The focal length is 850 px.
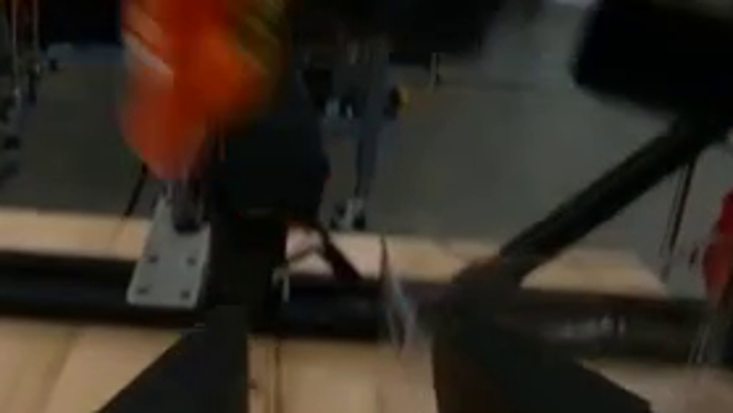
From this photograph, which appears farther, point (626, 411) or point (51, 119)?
point (51, 119)

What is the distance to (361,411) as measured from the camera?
54.0cm

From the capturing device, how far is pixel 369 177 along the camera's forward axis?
9.842 ft

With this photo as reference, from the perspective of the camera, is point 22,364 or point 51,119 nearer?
point 22,364

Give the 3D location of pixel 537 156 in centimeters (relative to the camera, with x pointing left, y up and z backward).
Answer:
(-67.9, 20.4, -357.8)

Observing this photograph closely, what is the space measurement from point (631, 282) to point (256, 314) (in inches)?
12.47

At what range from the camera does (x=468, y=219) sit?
9.352 ft

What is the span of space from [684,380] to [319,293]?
26.1 centimetres

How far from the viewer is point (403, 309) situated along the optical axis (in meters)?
0.613

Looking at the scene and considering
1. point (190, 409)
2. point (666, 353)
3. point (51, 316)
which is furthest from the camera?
point (666, 353)

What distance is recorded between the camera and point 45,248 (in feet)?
2.187

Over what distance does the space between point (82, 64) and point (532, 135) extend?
6.908 ft

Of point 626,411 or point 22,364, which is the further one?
point 22,364

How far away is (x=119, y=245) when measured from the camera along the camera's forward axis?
26.90 inches

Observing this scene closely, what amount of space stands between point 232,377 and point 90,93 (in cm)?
391.2

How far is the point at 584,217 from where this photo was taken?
59.9 centimetres

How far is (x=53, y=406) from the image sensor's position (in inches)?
19.67

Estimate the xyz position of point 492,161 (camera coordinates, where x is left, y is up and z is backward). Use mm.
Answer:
(-483, 177, -3444)

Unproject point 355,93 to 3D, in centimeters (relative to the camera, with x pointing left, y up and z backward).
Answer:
(4.9, 43.8, -331.9)

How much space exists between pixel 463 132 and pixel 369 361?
3220mm

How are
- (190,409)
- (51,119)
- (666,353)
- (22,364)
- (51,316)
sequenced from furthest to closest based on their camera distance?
(51,119)
(666,353)
(51,316)
(22,364)
(190,409)

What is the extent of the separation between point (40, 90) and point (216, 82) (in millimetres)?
3924

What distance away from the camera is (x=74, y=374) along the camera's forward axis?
531 millimetres
